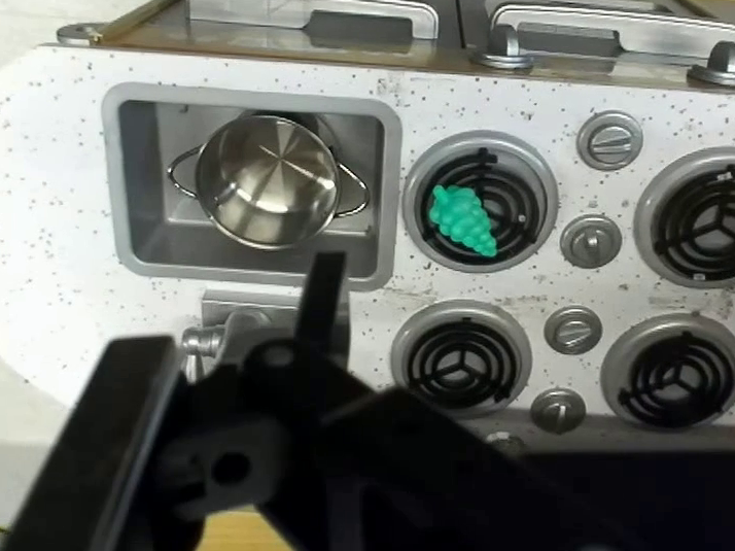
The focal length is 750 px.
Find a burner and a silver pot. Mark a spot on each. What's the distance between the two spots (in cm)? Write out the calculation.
Burner: at (523, 203), depth ~ 63.2 cm
Silver pot: at (268, 180), depth ~ 69.9 cm
Difference in the image plane ~ 22.8 cm
Depth difference = 69.9 - 63.2 = 6.7 cm
Total distance = sqrt(difference in the image plane**2 + depth difference**2) = sqrt(22.8**2 + 6.7**2) = 23.8 cm
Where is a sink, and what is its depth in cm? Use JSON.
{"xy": [139, 172], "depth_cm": 67.6}
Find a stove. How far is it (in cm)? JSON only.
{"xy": [585, 285], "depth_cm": 67.4}
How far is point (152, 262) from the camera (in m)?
0.70
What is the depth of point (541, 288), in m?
0.68
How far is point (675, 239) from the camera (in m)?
0.64
